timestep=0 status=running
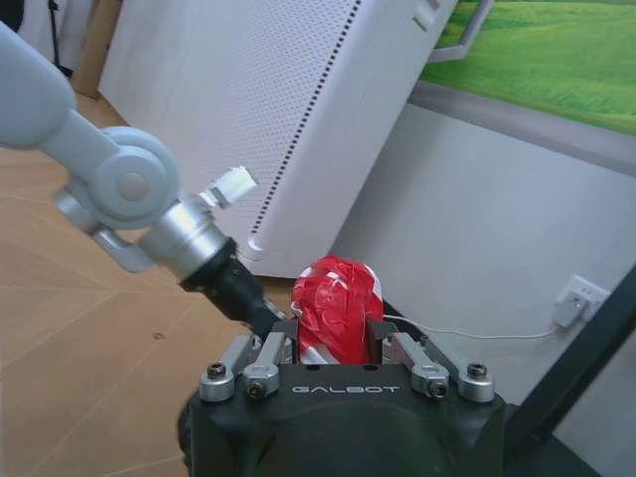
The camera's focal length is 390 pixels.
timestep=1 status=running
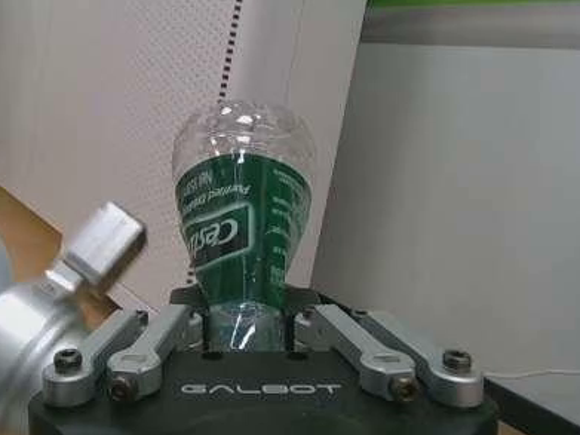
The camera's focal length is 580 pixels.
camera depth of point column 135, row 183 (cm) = 110.7
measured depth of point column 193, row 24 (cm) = 97.3
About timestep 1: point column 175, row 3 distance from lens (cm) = 101.1
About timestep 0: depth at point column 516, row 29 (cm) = 113.1
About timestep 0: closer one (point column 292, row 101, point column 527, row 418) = point column 527, row 418
